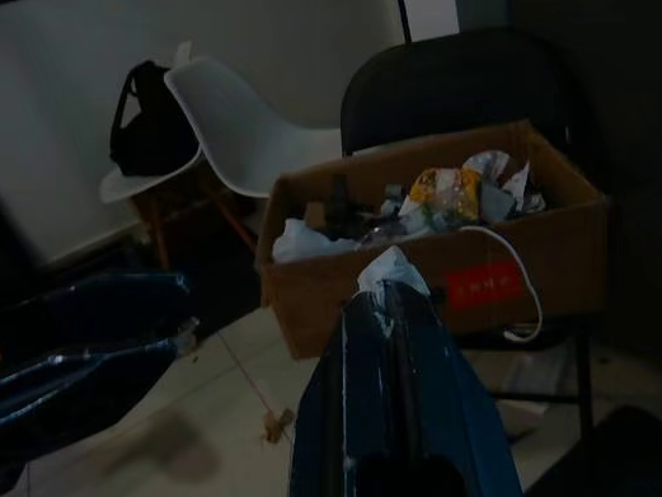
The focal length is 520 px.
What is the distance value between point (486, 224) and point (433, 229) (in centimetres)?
6.9

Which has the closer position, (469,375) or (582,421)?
(469,375)

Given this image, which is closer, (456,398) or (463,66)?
(456,398)

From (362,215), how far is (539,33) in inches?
18.40

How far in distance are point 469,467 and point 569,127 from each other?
837 millimetres

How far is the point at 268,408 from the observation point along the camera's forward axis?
1175mm

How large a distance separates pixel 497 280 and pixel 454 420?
1.904 feet

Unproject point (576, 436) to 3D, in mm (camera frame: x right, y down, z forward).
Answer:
(424, 324, 897)

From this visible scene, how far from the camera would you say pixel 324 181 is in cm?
85.7

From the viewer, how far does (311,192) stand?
0.866m

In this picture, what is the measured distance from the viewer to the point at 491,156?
0.733 m

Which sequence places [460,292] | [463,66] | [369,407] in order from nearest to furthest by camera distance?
1. [369,407]
2. [460,292]
3. [463,66]

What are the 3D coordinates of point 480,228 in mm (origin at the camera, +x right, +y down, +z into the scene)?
(168, -23, 575)

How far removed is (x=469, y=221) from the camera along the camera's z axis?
0.639 metres

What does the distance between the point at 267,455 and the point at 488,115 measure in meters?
0.778

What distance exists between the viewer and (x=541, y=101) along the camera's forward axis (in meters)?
0.803

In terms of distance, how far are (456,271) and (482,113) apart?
348mm

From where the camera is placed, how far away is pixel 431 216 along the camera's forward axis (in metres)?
0.641

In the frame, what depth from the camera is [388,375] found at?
81mm

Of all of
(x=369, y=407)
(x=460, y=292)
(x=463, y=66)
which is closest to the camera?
(x=369, y=407)

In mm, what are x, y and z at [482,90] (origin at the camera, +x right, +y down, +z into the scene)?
(248, -258, 833)

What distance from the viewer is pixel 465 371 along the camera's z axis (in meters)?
0.080
